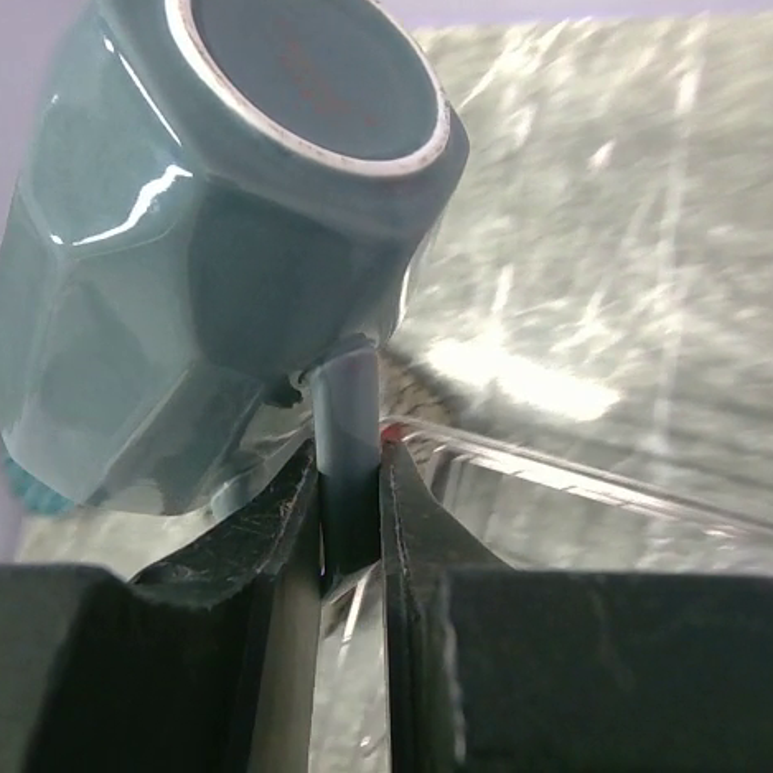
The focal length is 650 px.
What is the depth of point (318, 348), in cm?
10.7
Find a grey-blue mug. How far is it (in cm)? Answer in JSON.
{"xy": [241, 170], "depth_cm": 8.5}
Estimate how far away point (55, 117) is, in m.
0.092
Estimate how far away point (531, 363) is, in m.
0.407
